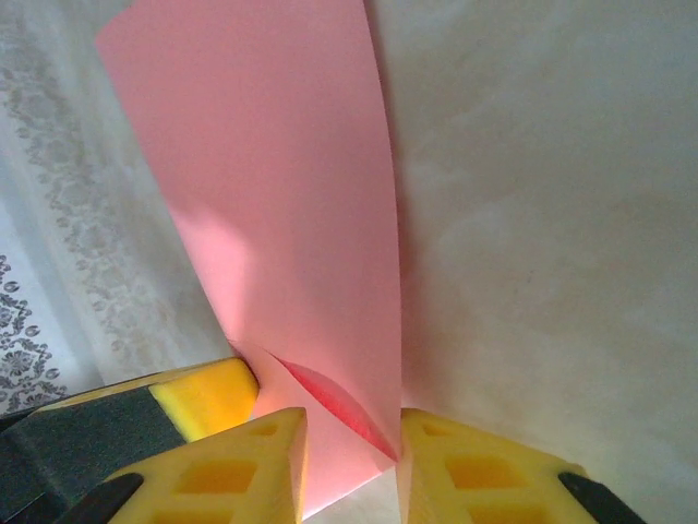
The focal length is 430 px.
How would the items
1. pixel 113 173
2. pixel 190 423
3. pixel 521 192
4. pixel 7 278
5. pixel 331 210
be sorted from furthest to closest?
pixel 7 278
pixel 113 173
pixel 190 423
pixel 331 210
pixel 521 192

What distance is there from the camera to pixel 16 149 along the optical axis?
521mm

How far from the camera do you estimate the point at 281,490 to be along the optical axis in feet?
0.21

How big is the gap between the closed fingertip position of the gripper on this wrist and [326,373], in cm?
2.0

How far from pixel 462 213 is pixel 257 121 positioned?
0.178 feet

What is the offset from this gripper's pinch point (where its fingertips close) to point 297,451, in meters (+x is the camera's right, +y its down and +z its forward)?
(-0.010, -0.001, -0.015)

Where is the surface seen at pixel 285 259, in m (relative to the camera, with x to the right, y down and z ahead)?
(-0.016, -0.002, 0.110)

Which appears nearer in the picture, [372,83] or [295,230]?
[372,83]

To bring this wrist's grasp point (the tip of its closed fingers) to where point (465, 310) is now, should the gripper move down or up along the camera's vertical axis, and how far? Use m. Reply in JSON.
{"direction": "up", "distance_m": 0.027}

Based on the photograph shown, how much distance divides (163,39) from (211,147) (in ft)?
0.10

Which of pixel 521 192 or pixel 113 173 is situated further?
pixel 113 173

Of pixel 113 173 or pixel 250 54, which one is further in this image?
pixel 113 173

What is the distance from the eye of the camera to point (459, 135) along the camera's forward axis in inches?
2.61

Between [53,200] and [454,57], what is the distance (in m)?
0.63

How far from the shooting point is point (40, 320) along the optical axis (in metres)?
0.54

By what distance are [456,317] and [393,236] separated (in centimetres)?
1.9

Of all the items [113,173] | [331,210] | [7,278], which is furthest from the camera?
[7,278]

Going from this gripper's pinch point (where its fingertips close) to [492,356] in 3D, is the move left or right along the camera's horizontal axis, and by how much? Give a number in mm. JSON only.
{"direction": "right", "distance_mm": 25}

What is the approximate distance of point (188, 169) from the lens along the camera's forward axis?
0.419 feet

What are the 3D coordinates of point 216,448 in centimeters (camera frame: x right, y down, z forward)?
(-2.2, 3.1, 7.2)

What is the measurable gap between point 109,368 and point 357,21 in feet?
2.06

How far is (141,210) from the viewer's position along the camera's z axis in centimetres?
18.9

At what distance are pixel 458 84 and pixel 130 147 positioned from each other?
0.502 ft

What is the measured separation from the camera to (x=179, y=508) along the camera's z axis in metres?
0.06

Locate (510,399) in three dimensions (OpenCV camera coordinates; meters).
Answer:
(0.029, 0.024, 0.077)

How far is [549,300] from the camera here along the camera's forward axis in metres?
0.07

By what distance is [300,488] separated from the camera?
85mm
